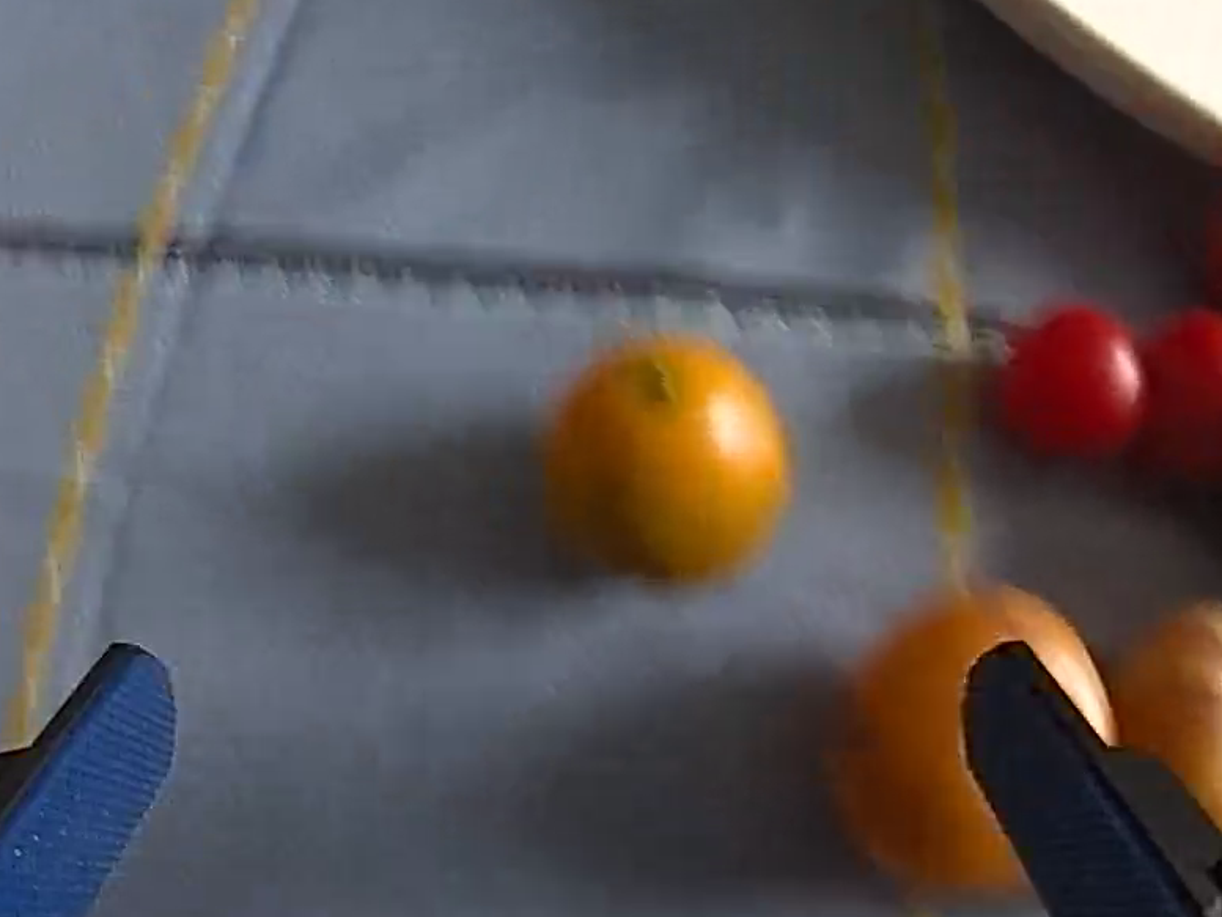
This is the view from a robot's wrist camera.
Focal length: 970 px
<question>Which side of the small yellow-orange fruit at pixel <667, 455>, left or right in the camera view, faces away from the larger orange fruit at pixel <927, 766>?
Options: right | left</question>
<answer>left</answer>
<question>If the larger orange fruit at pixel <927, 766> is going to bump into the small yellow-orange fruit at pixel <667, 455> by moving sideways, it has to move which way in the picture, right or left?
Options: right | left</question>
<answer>left</answer>
